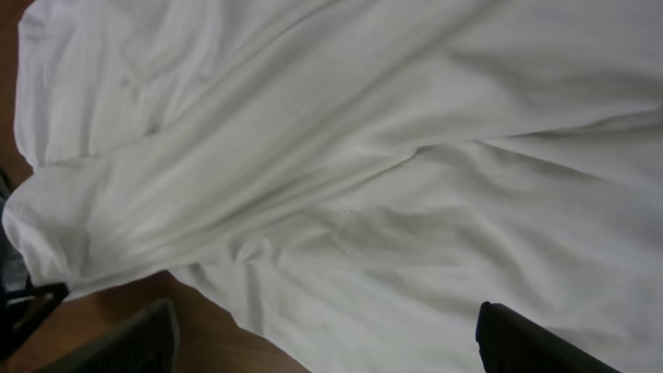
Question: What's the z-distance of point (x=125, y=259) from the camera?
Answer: about 0.377 meters

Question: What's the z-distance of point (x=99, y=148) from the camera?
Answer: about 0.360 meters

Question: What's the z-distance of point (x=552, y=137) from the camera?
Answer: about 0.168 meters

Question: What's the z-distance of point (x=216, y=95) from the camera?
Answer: about 0.266 meters

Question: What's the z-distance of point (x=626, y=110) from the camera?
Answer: about 0.152 meters

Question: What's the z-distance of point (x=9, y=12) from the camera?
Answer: about 0.387 meters

